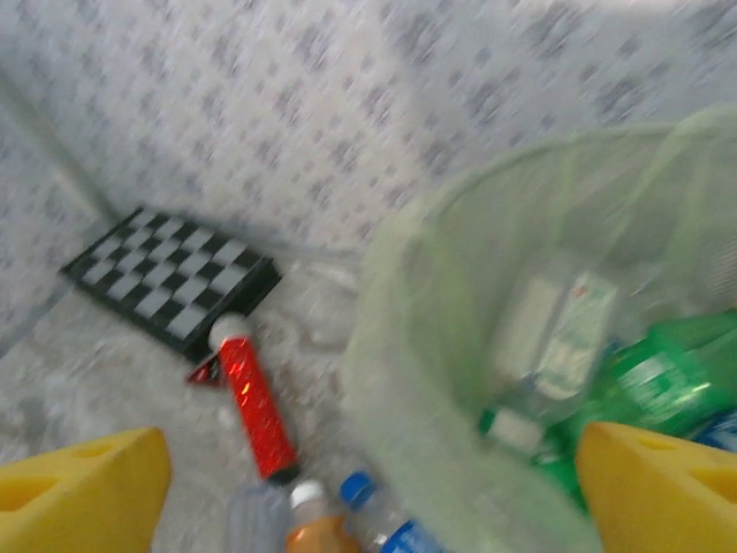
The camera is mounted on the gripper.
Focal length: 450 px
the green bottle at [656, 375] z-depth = 26 centimetres
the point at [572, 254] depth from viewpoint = 33 centimetres
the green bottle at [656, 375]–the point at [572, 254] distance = 10 centimetres
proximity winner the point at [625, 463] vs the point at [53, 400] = The point at [625, 463]
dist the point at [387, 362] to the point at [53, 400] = 63 centimetres
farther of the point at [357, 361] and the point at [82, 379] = The point at [82, 379]
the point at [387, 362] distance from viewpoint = 18 centimetres
